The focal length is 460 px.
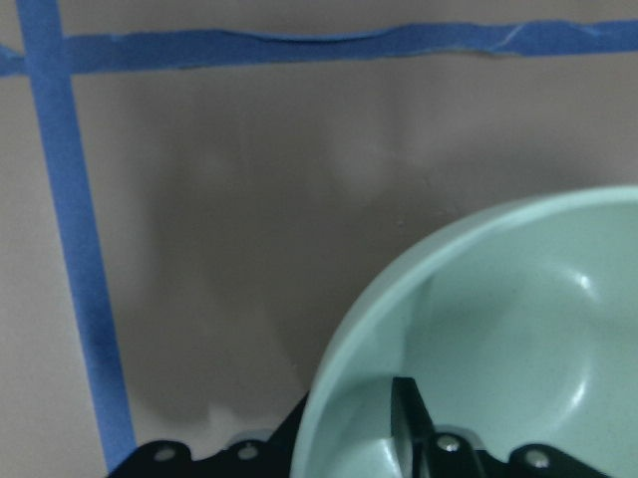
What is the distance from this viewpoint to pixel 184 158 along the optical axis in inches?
5.26

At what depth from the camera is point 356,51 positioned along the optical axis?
0.136 m

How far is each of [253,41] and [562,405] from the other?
0.500 ft

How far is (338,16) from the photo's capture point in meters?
0.134

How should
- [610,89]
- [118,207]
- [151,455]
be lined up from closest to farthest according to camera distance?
[151,455] < [118,207] < [610,89]

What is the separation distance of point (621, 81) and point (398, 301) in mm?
106

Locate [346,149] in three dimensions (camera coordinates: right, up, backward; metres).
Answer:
(0.008, 0.028, -0.141)

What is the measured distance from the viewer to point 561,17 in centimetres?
14.5

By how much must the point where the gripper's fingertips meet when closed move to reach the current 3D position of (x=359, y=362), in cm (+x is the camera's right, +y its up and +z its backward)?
(-0.1, 2.1, 2.3)

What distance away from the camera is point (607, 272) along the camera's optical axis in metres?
0.143

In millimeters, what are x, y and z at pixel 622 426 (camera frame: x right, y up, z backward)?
(99, -61, -151)

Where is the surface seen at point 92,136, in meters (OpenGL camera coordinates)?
(-0.064, 0.029, -0.128)

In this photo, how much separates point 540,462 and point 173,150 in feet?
0.403

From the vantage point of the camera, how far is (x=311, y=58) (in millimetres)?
135

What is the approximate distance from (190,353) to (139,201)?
49mm

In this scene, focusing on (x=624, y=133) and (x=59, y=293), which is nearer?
(x=59, y=293)

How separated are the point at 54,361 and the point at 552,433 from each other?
0.161 metres

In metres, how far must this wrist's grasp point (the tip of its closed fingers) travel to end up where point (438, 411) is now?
0.027

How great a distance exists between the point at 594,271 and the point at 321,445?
9.9cm

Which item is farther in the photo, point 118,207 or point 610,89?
point 610,89

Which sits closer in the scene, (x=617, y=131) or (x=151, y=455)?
(x=151, y=455)

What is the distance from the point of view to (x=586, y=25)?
14.7cm

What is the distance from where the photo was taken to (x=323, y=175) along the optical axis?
0.464 ft

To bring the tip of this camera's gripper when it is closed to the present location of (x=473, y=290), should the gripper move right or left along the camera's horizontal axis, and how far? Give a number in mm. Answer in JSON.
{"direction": "right", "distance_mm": 35}

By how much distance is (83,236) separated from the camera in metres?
0.133

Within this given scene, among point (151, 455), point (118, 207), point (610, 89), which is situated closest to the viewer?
point (151, 455)
